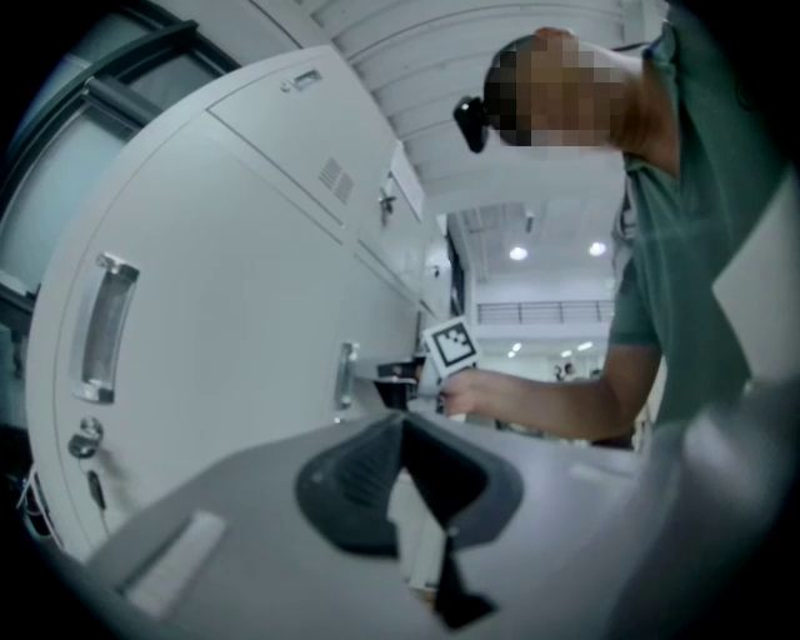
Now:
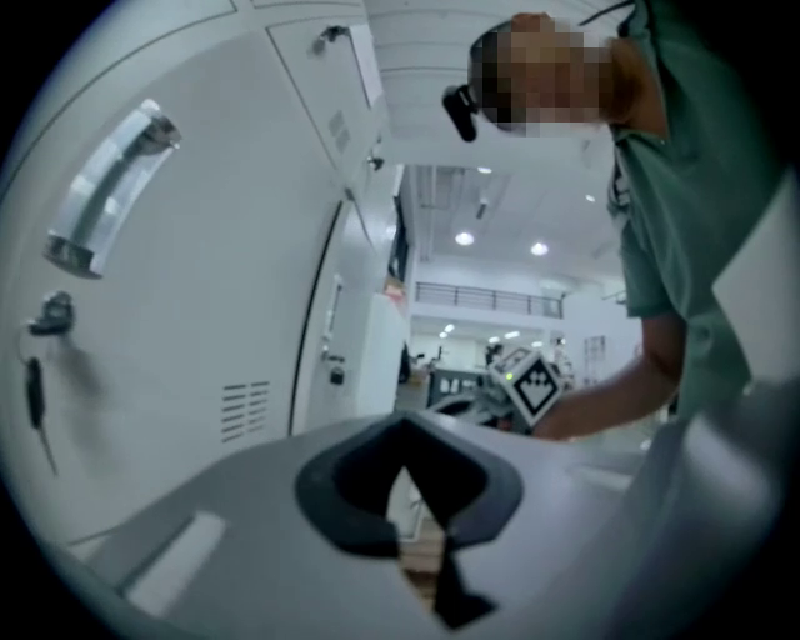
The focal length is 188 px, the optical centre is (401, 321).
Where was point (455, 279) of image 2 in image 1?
[516, 295]
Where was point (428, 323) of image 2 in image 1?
[494, 344]
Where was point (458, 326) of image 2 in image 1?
[525, 344]
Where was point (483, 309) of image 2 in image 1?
[549, 323]
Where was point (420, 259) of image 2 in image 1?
[477, 281]
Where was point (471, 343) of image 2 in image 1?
[542, 359]
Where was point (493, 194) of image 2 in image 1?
[537, 206]
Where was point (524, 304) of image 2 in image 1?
[592, 311]
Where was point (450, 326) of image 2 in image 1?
[517, 345]
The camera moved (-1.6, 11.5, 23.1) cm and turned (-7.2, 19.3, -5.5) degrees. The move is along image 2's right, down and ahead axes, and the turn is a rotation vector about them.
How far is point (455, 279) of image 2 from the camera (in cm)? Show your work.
In image 1: (516, 295)
Lens distortion: too large to triangulate
Depth ≈ 634.1 cm
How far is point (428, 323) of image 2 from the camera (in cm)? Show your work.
In image 1: (494, 344)
Lens distortion: small
Without the rotation = (494, 344) rotated by (7.2, -19.3, 5.5) degrees = (422, 324)
Disparity in x = 422 − 428 = -6 px, too small to triangulate
Depth ≈ 630.5 cm
